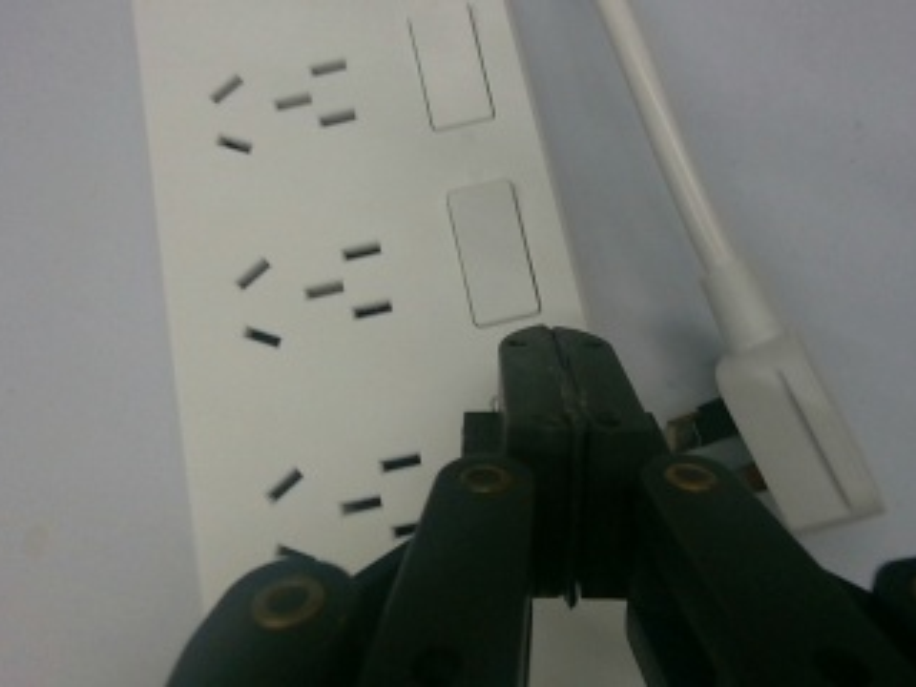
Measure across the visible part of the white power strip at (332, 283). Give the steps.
Physical span ~ 8.3 cm
Endpoints: (170, 302), (568, 256)
Apparent span = sqrt((568 - 170)**2 + (302 - 256)**2) = 401 px
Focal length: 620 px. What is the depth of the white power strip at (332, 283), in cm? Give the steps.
Depth = focal length * physical span / apparent span = 620 * 8.3 / 401 = 12.8 cm
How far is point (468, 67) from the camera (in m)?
0.136
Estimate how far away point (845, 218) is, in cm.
14.9
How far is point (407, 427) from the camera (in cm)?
12.1
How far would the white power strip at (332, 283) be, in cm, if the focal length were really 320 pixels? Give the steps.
Depth = focal length * physical span / apparent span = 320 * 8.3 / 401 = 6.6 cm
